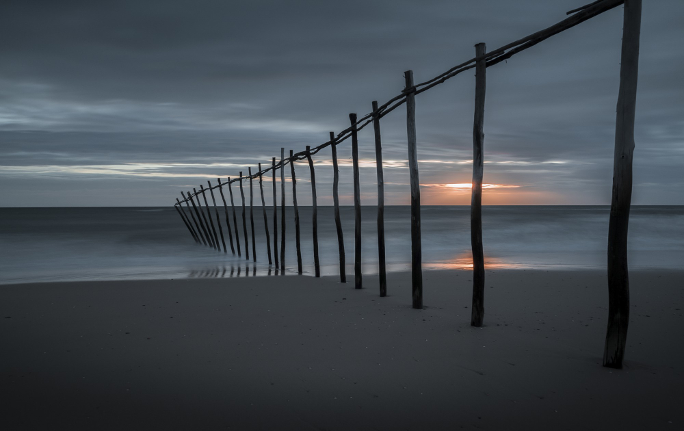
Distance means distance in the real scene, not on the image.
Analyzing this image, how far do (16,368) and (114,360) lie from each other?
83cm

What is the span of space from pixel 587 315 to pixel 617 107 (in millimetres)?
3432

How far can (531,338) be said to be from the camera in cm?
469

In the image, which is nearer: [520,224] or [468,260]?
[468,260]

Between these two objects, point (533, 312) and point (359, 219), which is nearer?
point (533, 312)

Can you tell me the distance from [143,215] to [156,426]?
7257 centimetres

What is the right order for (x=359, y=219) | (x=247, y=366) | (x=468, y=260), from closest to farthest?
(x=247, y=366) → (x=359, y=219) → (x=468, y=260)

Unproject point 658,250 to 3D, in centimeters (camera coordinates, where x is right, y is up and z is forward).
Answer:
(1286, -140, 1747)

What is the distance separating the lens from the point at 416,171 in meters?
6.00

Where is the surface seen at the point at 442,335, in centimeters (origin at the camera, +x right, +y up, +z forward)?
(113, -135, 484)

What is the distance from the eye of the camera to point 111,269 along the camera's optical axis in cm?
1329

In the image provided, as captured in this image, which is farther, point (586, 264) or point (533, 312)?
point (586, 264)

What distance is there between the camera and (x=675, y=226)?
3638 centimetres

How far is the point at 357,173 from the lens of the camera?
25.6ft

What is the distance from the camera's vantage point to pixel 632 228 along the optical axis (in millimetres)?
33625

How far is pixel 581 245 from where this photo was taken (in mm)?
21250

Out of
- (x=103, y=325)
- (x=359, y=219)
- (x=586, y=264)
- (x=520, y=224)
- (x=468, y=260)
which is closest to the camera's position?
(x=103, y=325)

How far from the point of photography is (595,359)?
13.1 ft

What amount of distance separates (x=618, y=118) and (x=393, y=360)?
9.25 ft

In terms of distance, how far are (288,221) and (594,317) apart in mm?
50858

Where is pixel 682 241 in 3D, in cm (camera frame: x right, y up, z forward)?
(1854, -143, 2336)

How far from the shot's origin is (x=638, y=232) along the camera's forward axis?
29688 mm

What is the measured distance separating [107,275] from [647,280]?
12.7 meters
